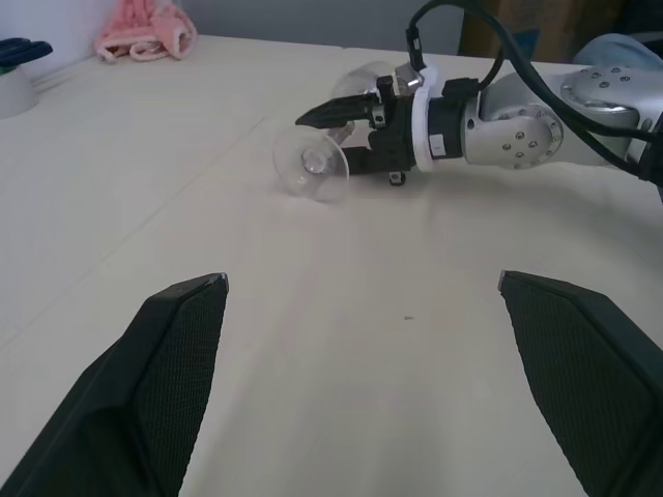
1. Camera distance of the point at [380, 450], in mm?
197
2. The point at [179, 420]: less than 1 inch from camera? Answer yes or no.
No.
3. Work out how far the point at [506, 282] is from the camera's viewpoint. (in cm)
10.1
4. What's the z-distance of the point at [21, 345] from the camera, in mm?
250
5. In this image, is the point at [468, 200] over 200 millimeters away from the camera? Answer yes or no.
Yes.
